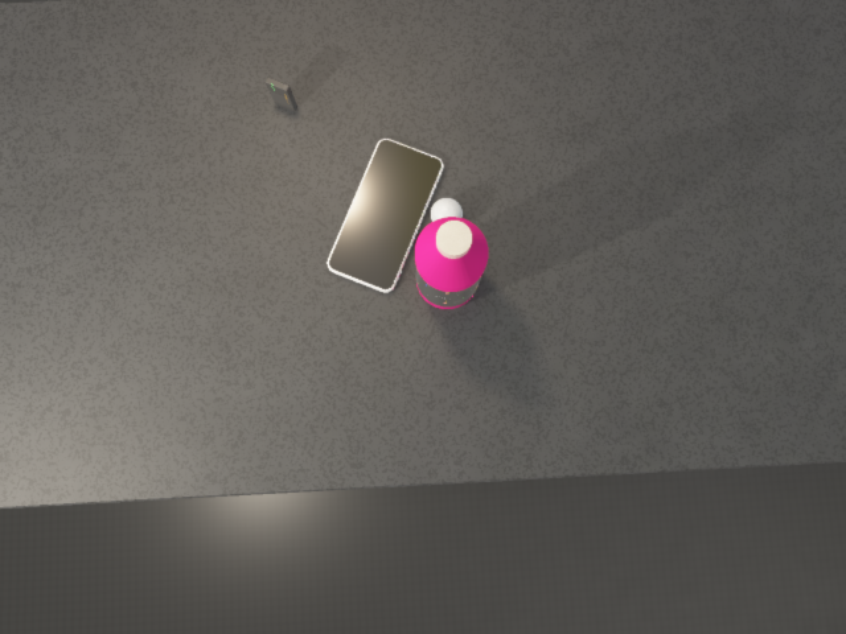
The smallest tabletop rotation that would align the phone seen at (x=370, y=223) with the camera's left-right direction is 68 degrees.
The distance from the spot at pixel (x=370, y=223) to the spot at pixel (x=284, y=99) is 16.3 centimetres.
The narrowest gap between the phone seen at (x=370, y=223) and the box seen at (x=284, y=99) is 10.0 centimetres.
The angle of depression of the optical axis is 82 degrees.
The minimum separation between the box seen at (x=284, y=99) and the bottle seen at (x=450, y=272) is 21.9 centimetres.
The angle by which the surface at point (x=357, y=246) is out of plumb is 90 degrees.
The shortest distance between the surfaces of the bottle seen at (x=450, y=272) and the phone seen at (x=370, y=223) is 1.5 centimetres.
